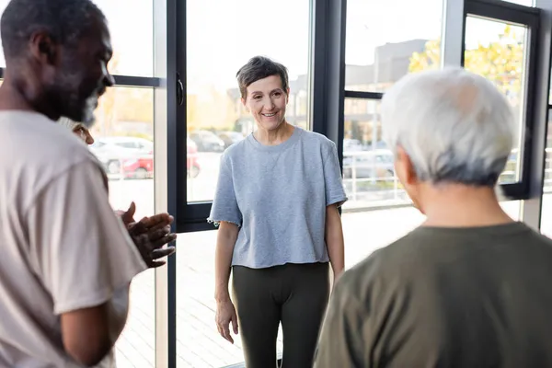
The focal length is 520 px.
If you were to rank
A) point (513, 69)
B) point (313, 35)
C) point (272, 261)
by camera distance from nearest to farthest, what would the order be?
point (272, 261)
point (313, 35)
point (513, 69)

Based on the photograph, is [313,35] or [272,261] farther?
[313,35]

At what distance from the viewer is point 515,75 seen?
3.87 m

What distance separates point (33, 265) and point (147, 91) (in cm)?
167

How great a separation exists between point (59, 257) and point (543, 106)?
13.0 ft

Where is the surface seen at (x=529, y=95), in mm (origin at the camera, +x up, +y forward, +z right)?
(673, 3912, 1921)

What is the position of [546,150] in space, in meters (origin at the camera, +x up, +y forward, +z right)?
(0.26, 3.96, 2.08)

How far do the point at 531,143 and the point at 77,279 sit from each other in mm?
3956

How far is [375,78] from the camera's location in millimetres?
3029

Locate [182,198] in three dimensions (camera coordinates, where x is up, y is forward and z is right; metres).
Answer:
(-0.07, 2.43, -0.44)

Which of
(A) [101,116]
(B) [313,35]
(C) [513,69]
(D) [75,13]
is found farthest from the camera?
(C) [513,69]

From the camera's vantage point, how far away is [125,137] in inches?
91.7

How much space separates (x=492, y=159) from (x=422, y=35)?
2.73 m

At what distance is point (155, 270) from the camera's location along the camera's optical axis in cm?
247

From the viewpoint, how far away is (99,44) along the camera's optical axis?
86cm

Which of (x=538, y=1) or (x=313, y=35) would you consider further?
(x=538, y=1)

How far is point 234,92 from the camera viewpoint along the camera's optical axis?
2568 mm

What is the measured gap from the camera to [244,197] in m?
1.89

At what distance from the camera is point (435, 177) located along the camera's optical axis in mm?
842

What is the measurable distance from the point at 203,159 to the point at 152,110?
1.09ft

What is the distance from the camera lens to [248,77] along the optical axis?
6.23 ft

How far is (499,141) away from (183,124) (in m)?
1.77
